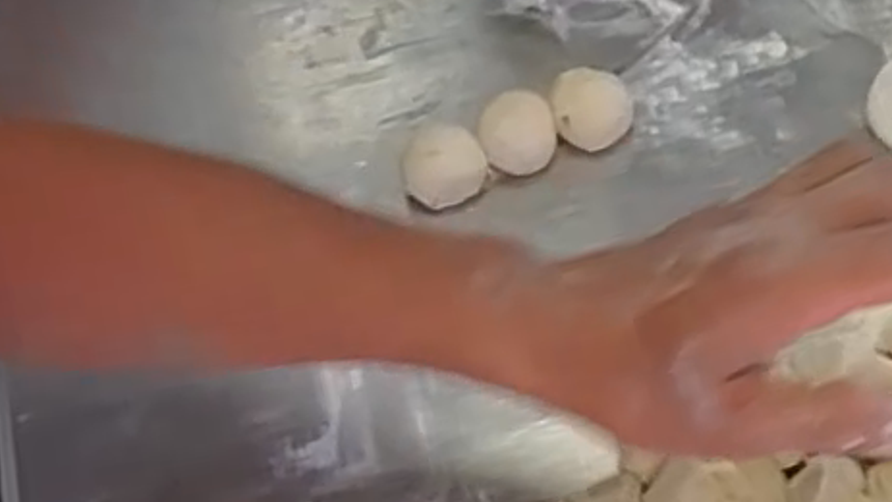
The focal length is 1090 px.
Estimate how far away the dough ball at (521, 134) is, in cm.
59.9
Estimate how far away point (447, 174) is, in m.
0.566
